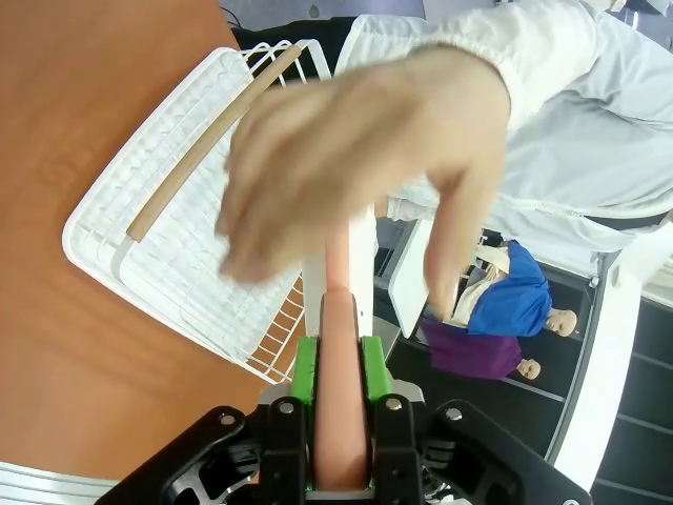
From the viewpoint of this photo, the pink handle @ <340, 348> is 13.2 cm away.
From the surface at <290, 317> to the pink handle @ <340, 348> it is 65.5 cm.
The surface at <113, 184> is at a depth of 35.0 cm.
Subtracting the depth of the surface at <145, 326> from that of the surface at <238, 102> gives -14.5 cm.
